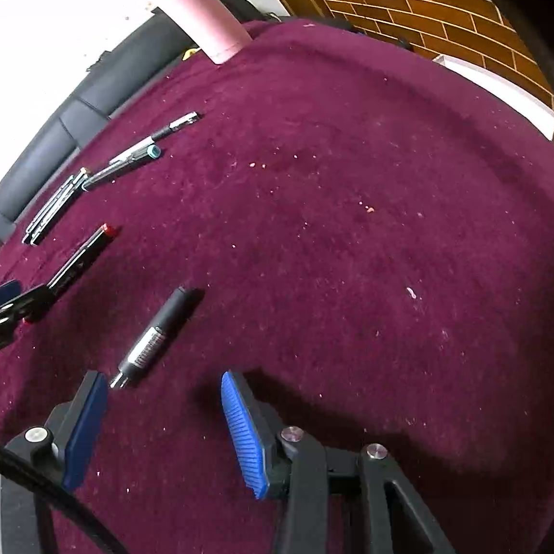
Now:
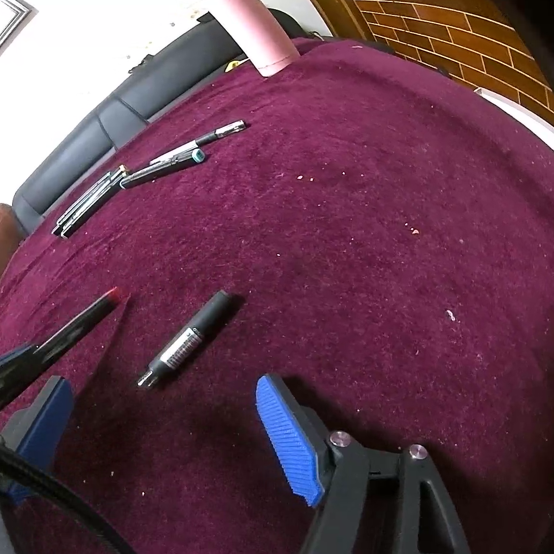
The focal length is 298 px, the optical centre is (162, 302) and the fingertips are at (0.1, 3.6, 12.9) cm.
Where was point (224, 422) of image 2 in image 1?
[194, 414]
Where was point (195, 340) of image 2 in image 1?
[159, 339]
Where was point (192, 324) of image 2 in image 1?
[155, 322]
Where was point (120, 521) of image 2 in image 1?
[109, 518]
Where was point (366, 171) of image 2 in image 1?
[319, 151]
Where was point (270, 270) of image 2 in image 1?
[227, 262]
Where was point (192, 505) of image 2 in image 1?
[173, 496]
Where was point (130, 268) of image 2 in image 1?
[97, 270]
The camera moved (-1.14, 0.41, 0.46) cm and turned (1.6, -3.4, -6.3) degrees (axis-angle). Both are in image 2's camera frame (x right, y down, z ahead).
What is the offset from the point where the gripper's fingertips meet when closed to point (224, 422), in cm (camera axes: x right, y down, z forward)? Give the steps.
Same point in image 1: (194, 414)
Lens distortion: too large to triangulate
Estimated depth ≈ 12.5 cm
Right of the camera ≈ 2.8 cm
Down from the camera ≈ 5.4 cm
Offset = (right, down, depth) - fingertips = (2.8, 5.4, 12.5) - (0.1, 3.6, 12.9) = (2.7, 1.8, -0.4) cm
Between the fingers? maybe
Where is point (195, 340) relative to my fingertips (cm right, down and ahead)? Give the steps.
Same point in image 1: (159, 339)
Lens distortion: small
Corrected for the turn = (159, 339) rotated by (-1.6, 3.4, 6.3) degrees = (172, 348)
Parallax in x = 172 - 195 = -23 px
Pixels from centre = 172 - 162 = 10 px
Depth = (focal length · move right - pixels from centre · move ahead) / parallax = (298 · (-1.14) - 10 · 0.46) / (-23) = (-339.72 - 4.6) / (-23) = -344.32 / (-23) = 15.0 cm
Right of the camera = (x - centre x) · depth / focal length = (195 - 162) · 15.0 / 298 = 1.7 cm
Down from the camera = (y - centre y) · depth / focal length = (340 - 302) · 15.0 / 298 = 1.9 cm
Offset = (right, down, depth) - fingertips = (1.7, 1.9, 15.0) - (0.1, 3.6, 12.9) = (1.6, -1.7, 2.1) cm
Between the fingers? no
